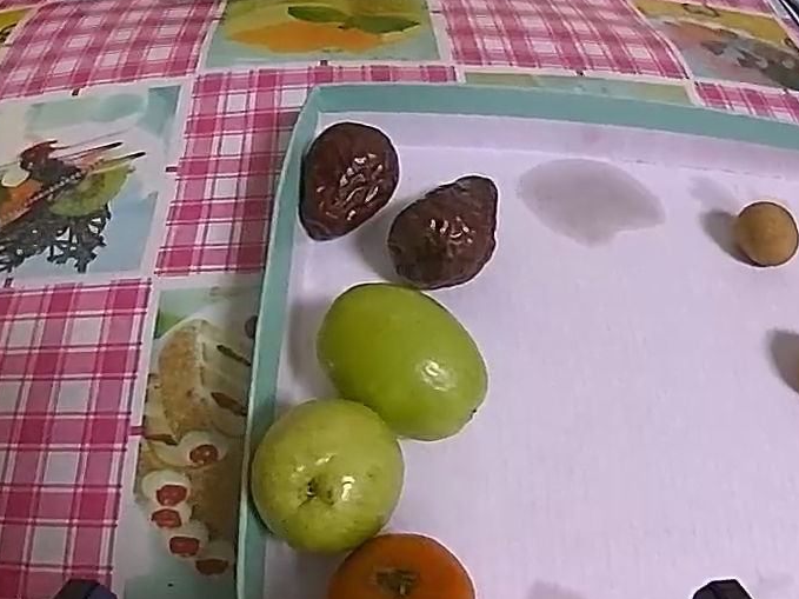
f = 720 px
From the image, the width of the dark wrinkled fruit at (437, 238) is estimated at 1.4 inches.
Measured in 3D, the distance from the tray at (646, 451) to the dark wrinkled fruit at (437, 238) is 3.6 inches.
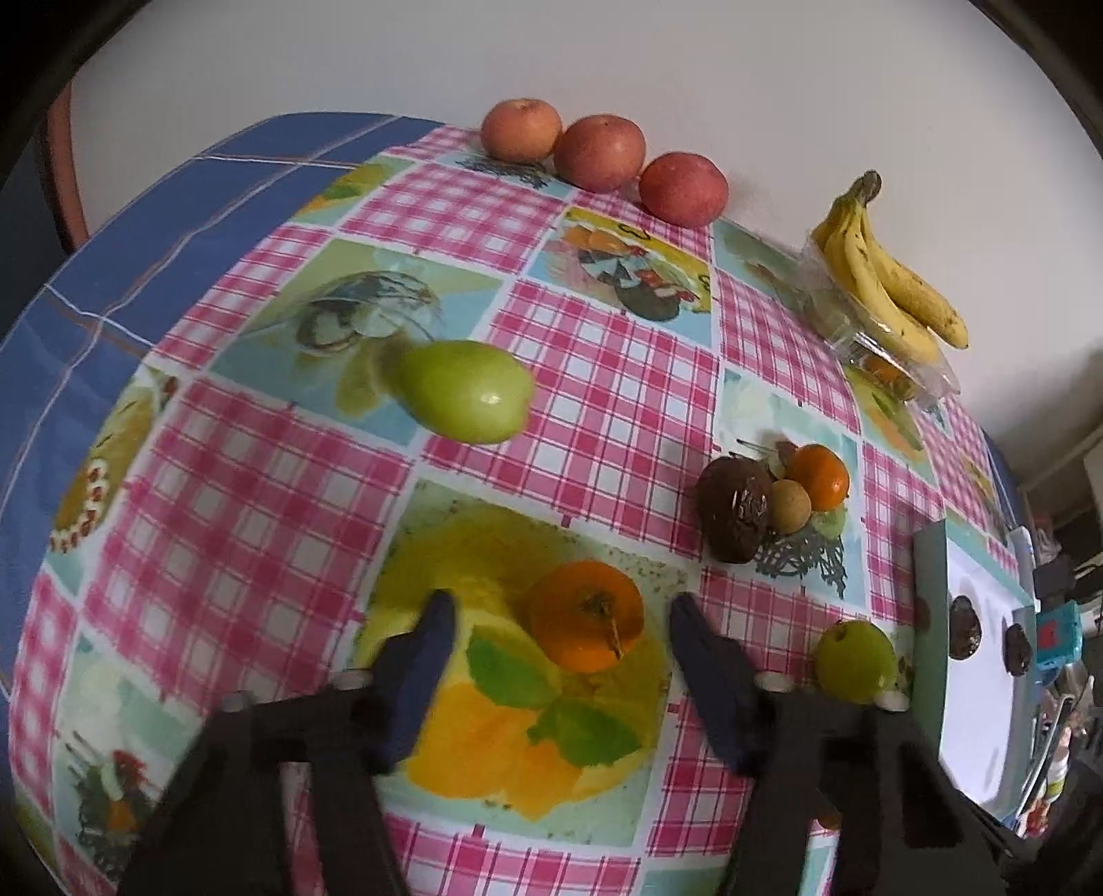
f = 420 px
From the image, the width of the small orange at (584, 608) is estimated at 1.3 inches.
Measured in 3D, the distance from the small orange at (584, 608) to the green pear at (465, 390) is 3.1 inches.
